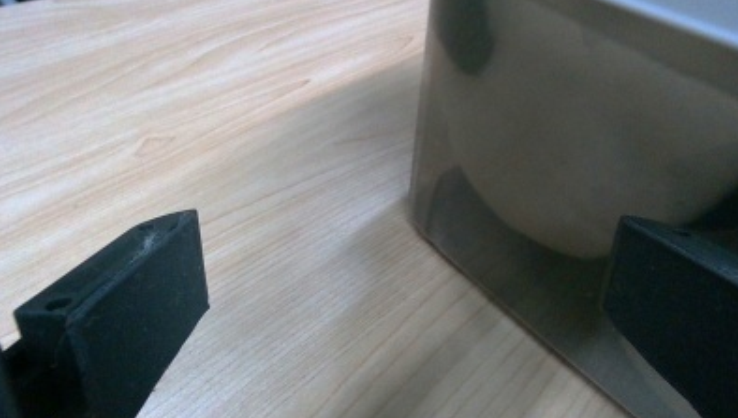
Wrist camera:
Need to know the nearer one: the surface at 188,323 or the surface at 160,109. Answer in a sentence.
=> Pretty sure it's the surface at 188,323.
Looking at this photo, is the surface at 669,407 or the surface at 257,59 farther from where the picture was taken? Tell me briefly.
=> Looks like the surface at 257,59.
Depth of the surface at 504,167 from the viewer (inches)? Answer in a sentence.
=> It's 5.1 in away.
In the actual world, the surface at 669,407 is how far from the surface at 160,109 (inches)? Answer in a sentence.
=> I'd say 10.5 in.
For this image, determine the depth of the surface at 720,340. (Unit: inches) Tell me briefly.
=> Somewhere near 2.6 in.
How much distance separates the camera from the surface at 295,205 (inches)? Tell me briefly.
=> 7.8 in or so.
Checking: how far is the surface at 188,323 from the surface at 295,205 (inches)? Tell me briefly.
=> Best guess: 4.7 in.
